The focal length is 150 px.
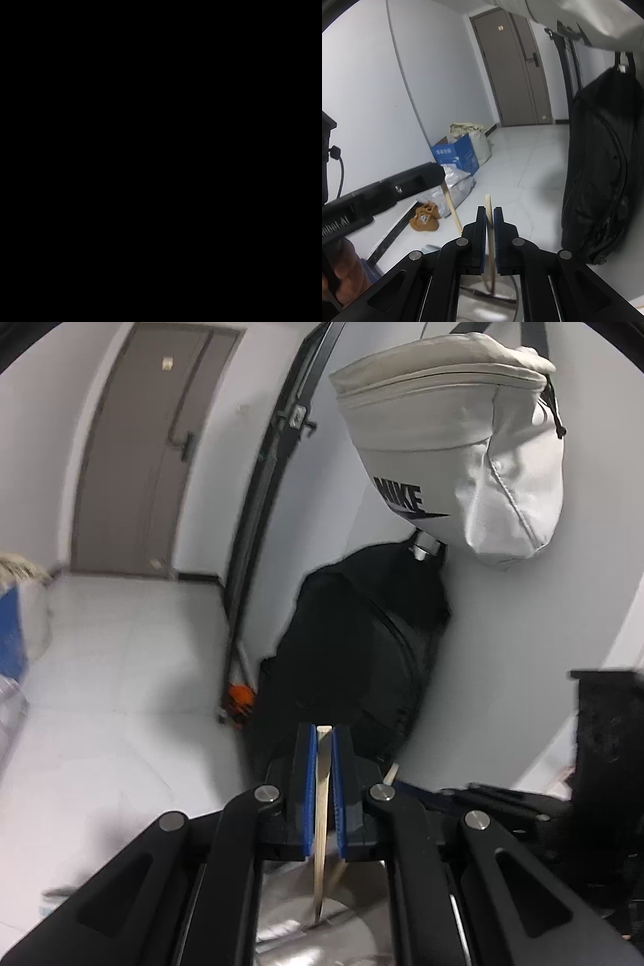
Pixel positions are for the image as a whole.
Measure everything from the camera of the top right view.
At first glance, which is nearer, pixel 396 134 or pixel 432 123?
pixel 396 134

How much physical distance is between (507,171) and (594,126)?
46.33 inches

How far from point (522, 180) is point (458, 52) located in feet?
5.765

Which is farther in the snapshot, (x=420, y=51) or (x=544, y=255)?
(x=420, y=51)

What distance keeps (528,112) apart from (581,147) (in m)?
2.121

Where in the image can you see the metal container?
[485, 304]

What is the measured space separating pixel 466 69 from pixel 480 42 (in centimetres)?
61.4

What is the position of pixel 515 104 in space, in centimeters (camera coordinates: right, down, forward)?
(48.0, -87.9, 218.8)

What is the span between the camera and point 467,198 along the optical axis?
1.160 m

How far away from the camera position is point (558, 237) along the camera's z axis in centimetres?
65.6

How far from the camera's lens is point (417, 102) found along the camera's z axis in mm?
1187

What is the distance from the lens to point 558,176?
3.499ft

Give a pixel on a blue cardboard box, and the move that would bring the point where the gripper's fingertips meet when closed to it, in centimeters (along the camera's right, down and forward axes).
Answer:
(458, 155), offset (-20.8, -9.4, 111.4)

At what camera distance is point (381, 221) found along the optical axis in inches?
34.54

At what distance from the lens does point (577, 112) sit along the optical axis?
0.253 metres

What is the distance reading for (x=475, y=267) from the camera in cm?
6.2

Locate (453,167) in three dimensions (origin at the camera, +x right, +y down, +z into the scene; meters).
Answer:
(-0.248, 0.056, 1.266)

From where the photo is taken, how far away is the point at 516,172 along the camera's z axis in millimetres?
1275

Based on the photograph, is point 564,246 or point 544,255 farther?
point 564,246
